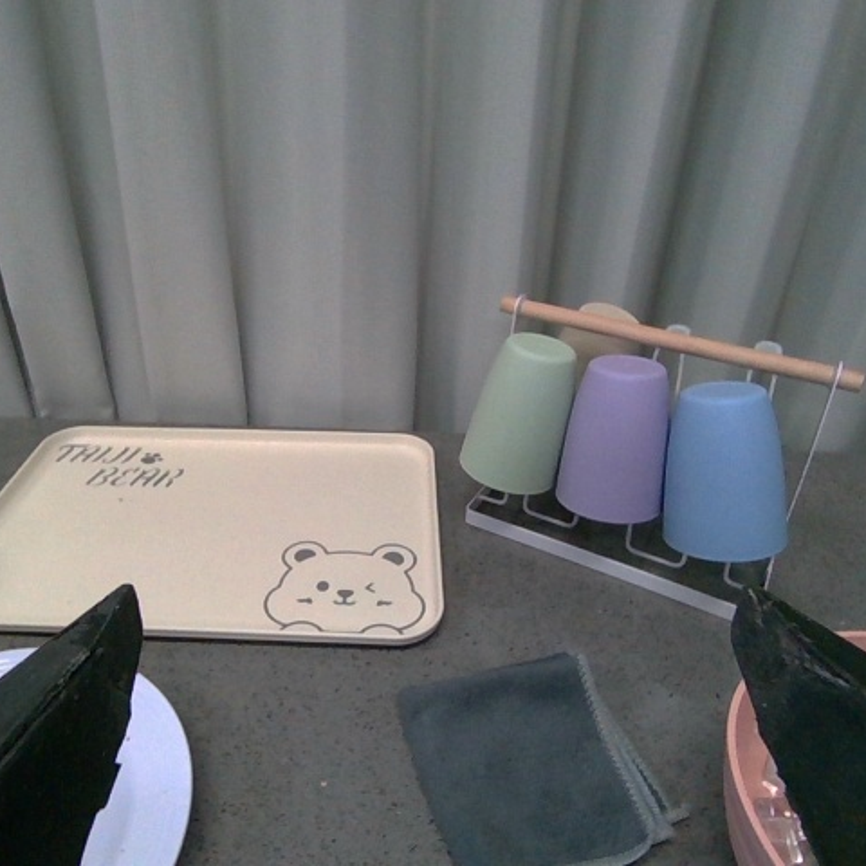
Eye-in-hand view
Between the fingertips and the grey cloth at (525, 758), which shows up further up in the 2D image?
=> the fingertips
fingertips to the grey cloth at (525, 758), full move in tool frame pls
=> right by 8.2 centimetres, down by 28.3 centimetres and forward by 18.1 centimetres
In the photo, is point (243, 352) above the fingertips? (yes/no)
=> yes
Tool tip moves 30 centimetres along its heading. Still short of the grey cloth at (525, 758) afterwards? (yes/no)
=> no
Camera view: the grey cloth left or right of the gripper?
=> right
